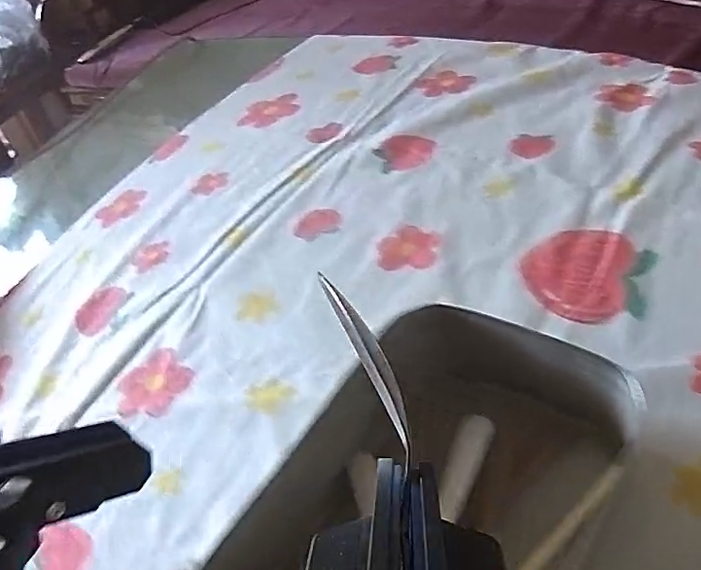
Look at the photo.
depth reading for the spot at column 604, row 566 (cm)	21.9
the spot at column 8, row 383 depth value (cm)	40.9
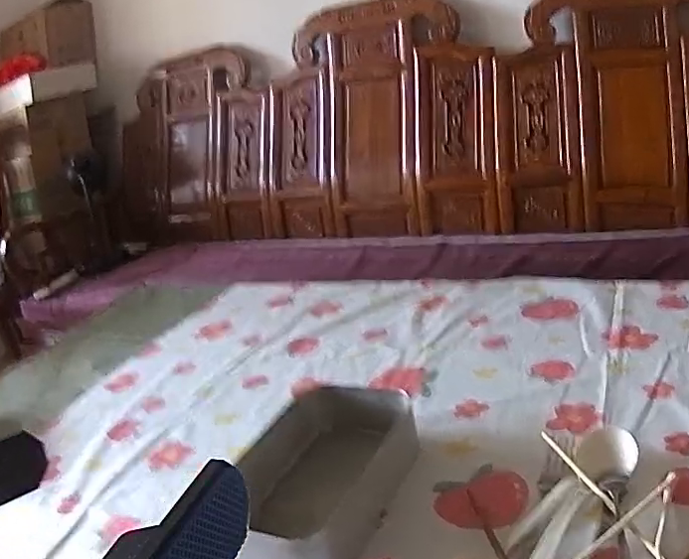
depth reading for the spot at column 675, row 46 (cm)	125.6
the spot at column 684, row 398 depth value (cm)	53.7
